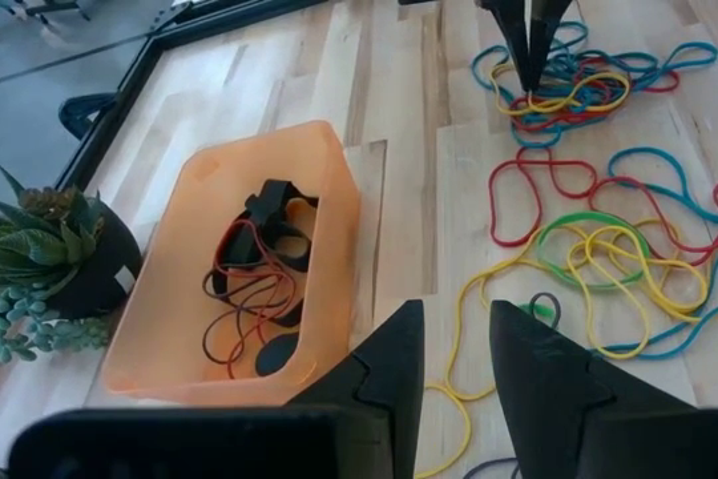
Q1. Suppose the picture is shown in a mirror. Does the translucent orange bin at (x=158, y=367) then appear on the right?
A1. yes

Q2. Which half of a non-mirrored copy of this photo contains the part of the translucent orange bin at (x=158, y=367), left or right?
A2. left

